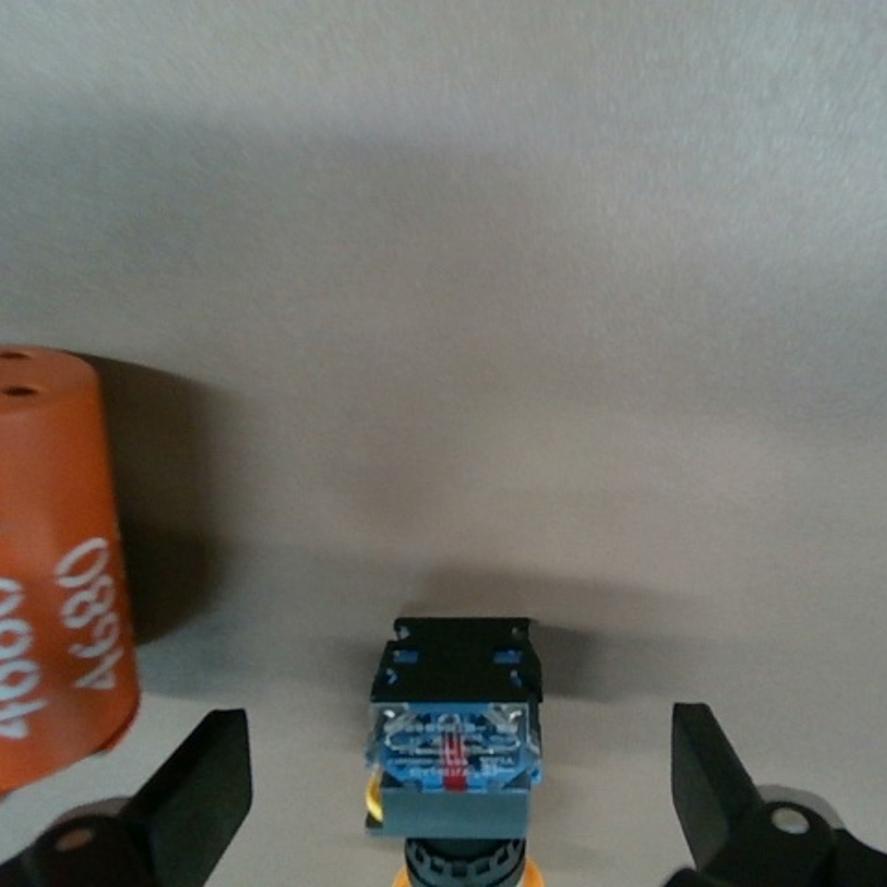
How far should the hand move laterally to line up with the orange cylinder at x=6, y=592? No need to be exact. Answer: From here, 0.08 metres left.
